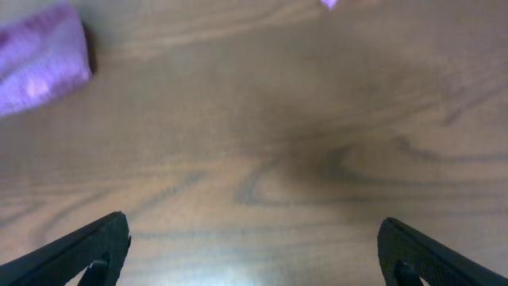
my fingertips and the purple cloth @ [44, 67]: how far apart?
Options: 0.363 m | 0.790 m
0.363 m
